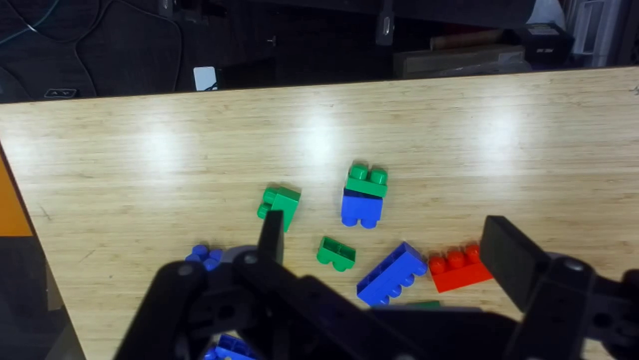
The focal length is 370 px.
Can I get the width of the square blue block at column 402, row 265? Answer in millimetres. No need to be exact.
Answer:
59 mm.
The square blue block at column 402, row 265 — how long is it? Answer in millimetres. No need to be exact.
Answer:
133 mm.
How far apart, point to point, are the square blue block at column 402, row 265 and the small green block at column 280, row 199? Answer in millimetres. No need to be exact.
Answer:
237 mm.
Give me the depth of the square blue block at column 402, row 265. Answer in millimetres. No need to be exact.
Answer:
625 mm.
